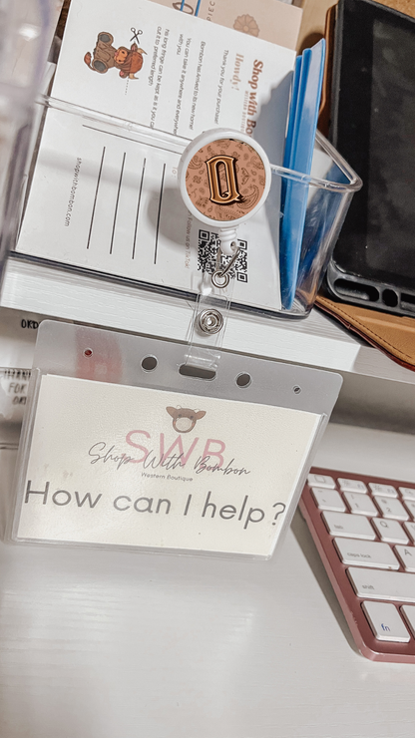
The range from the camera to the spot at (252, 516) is 270 mm.
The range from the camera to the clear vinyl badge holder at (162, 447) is 253 mm.
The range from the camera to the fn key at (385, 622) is 259 mm.
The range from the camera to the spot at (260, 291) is 233 mm.
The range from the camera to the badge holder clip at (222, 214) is 214 mm.
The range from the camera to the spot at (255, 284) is 233 mm.
